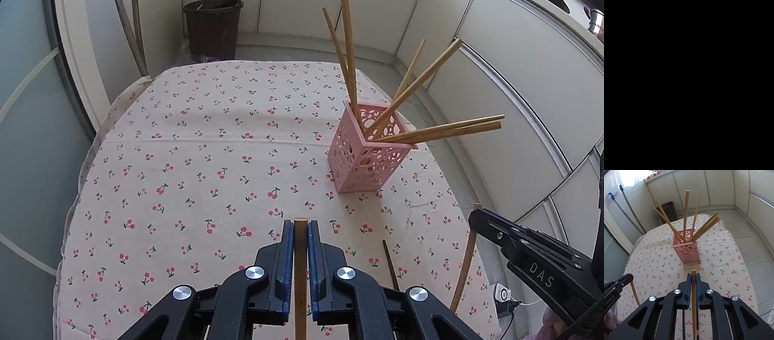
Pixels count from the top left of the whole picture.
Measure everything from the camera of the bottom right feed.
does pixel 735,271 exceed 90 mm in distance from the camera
yes
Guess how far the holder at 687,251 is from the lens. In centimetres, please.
24.6 cm
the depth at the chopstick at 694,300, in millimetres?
111 mm
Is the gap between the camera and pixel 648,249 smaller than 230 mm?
no
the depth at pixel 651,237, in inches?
19.3 in
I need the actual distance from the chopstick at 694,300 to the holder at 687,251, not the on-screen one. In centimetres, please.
15.9 cm
